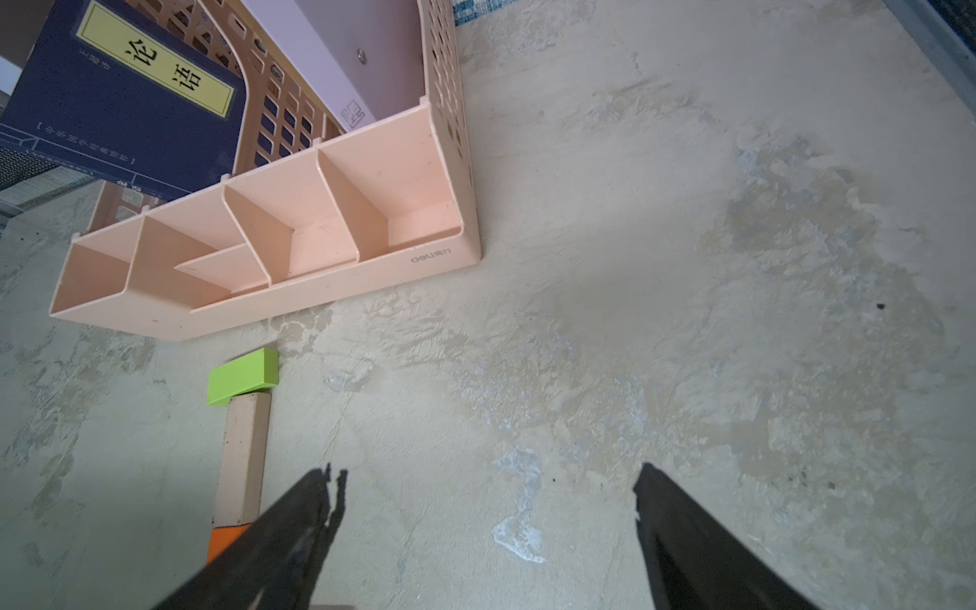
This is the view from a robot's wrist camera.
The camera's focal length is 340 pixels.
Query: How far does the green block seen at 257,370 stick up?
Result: 1.6 centimetres
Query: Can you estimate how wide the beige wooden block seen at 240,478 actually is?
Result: 3.4 centimetres
